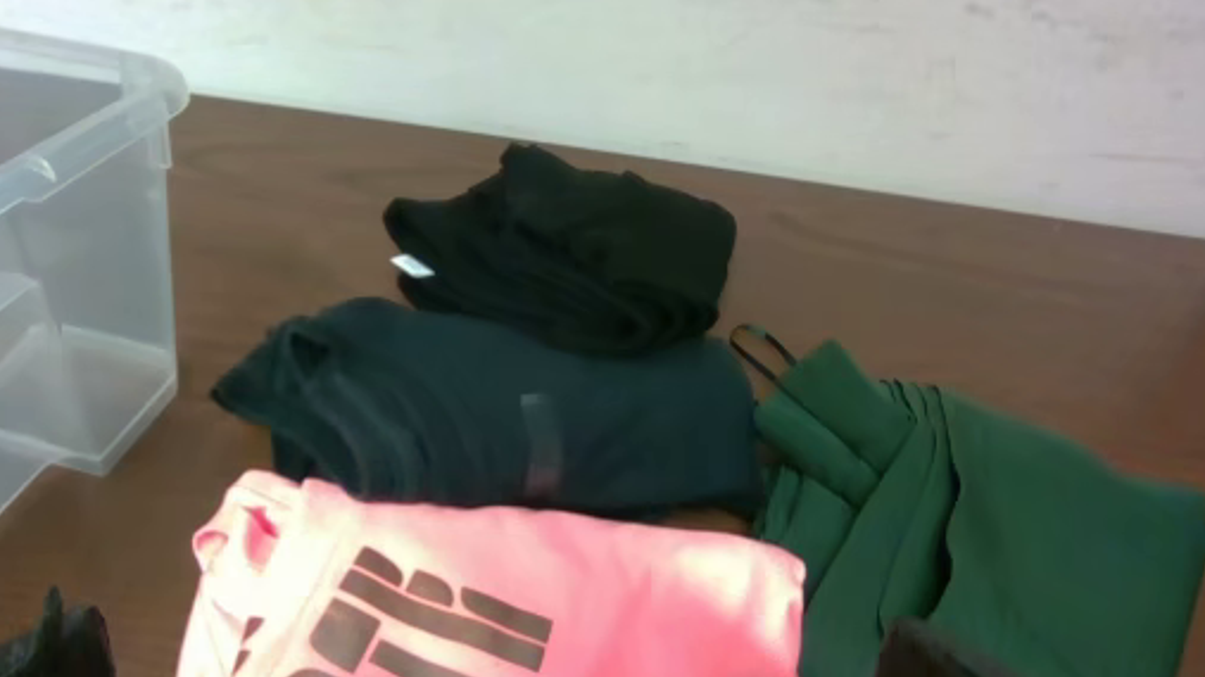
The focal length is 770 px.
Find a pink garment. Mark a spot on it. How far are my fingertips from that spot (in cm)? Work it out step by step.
Where the fingertips would meet: at (490, 676), depth ≈ 9.5 cm
Pink garment: at (459, 666), depth ≈ 20.8 cm
Forward = object depth - fingertip depth = 20.8 - 9.5 = 11.3 cm
Right of the fingertips ≈ -0.9 cm
Down from the fingertips ≈ 3.9 cm
Straight-line distance = √(forward² + right² + down²) = √(11.3² + (-0.9)² + 3.9²) = 12.0 cm
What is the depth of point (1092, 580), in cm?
27.2
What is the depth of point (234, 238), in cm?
45.8
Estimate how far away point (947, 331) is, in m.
0.45
